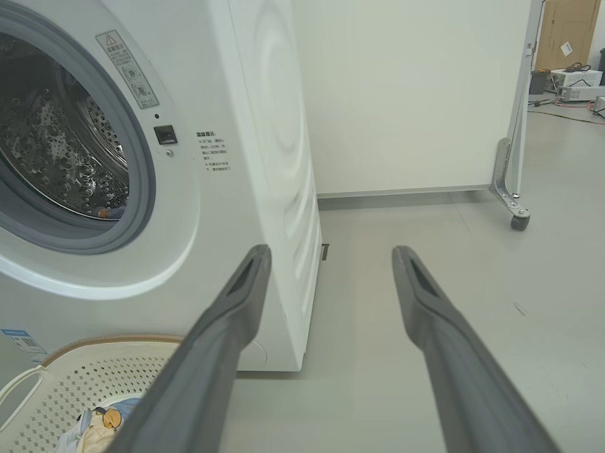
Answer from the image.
What's the spatial distance between the surface at (324,209) and the surface at (337,219) in millimeters? Digits only. 84
What's the spatial distance between the surface at (522,31) and the surface at (278,117) in millimeters? Digits only. 738
What's the spatial distance between the surface at (245,217) and the surface at (134,186) in millimeters? Digits only. 144
Can you tell how far the surface at (134,186) is from the camera in millimeters? Digits only. 392
Please identify which of the surface at (575,436) and the surface at (337,219) is nearest the camera. surface at (575,436)
Work out how far the surface at (522,31) is from the camera's viewpoint. (in millimeters) Digits only. 740
The surface at (245,217) closer than the surface at (278,117)? (yes/no) yes
Let me know the depth of the surface at (324,209). (in millimeters) Digits only. 1109
